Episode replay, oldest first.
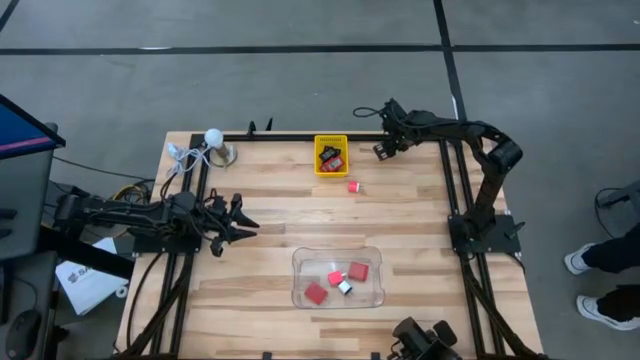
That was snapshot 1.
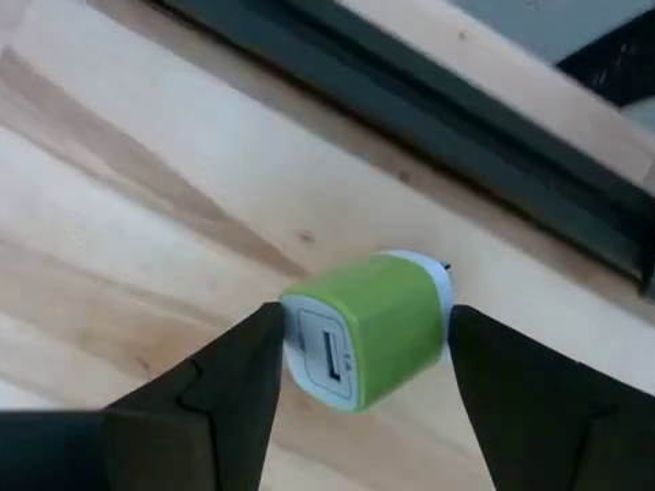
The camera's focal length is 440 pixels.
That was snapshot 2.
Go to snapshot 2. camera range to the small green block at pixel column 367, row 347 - 3.7 inches
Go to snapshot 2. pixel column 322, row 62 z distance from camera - 4.4 inches
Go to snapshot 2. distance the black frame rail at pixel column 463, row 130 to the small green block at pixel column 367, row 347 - 2.4 inches
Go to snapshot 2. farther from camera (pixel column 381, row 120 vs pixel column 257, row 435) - pixel column 381, row 120
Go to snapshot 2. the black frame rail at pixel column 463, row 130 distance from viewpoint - 4.5 inches
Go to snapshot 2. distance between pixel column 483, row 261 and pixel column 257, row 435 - 3.3 inches
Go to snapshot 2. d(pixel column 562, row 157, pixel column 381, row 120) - 1.9 inches
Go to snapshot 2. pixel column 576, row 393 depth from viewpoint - 2.5 inches
